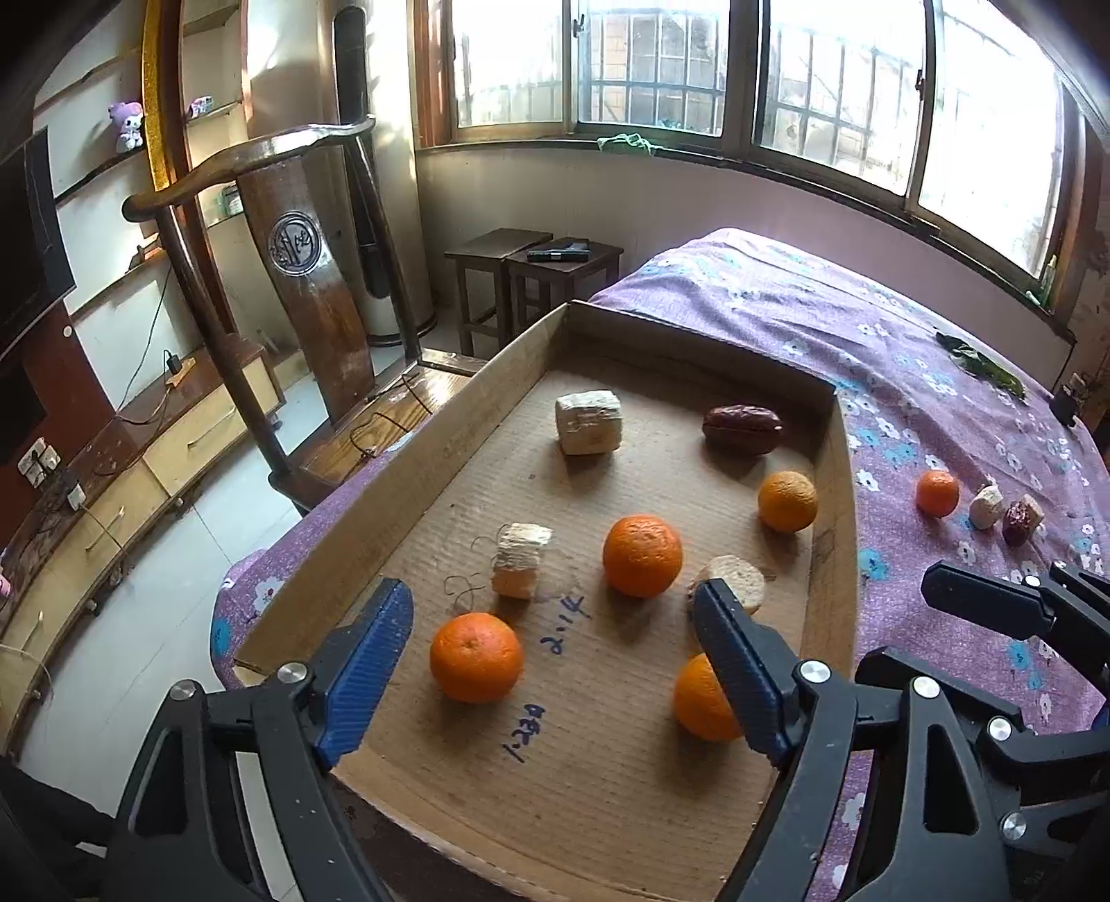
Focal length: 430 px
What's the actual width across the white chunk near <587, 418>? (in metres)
0.033 metres
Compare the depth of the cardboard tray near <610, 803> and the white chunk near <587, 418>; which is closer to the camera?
the cardboard tray
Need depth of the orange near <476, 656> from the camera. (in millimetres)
133 millimetres
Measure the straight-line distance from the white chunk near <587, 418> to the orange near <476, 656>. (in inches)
5.0 inches
